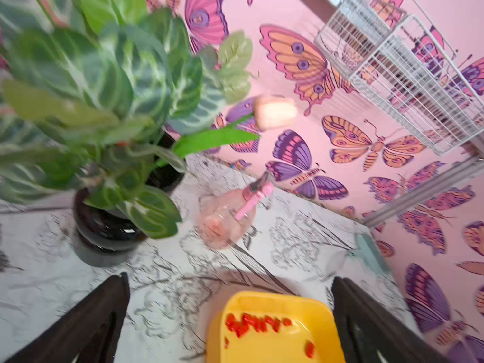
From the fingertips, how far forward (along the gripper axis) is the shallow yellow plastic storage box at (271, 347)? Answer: ~126 millimeters.
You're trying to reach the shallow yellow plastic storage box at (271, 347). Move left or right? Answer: Right.
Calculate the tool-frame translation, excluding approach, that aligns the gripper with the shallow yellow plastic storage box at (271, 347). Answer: Right: 66 millimeters, down: 314 millimeters.
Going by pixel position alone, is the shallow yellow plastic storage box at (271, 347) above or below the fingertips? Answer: Below.
